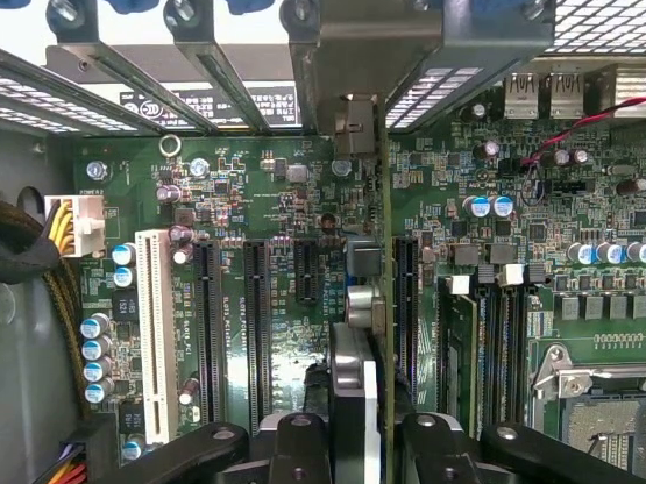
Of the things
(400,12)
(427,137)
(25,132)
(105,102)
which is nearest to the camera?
(400,12)

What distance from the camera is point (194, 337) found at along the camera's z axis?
192 mm

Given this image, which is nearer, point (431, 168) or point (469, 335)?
point (469, 335)

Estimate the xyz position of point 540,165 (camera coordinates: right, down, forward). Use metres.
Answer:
(0.090, -0.032, 0.188)

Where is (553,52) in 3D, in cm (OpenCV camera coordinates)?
(7.6, -6.2, 14.9)

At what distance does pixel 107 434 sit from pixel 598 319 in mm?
213

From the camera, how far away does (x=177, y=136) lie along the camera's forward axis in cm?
18.6

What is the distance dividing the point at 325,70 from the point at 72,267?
142 mm

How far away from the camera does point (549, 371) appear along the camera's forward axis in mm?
197

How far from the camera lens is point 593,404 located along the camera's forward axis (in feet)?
0.65

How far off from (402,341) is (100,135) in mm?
146

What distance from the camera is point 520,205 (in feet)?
0.63

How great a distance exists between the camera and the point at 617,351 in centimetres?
19.7

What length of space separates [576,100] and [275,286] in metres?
0.14

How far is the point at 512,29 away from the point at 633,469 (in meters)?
0.21

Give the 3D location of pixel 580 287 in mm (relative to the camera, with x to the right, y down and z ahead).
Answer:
(110, 20, 194)

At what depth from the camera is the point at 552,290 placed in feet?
0.64

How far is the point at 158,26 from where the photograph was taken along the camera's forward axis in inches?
3.17

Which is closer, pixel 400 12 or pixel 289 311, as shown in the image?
pixel 400 12

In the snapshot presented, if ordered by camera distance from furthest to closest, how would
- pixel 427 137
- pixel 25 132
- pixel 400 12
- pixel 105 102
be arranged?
pixel 427 137 > pixel 25 132 > pixel 105 102 > pixel 400 12

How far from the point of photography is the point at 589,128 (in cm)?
18.7

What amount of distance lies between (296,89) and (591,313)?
0.521 ft

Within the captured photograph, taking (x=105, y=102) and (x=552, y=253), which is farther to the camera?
(x=552, y=253)
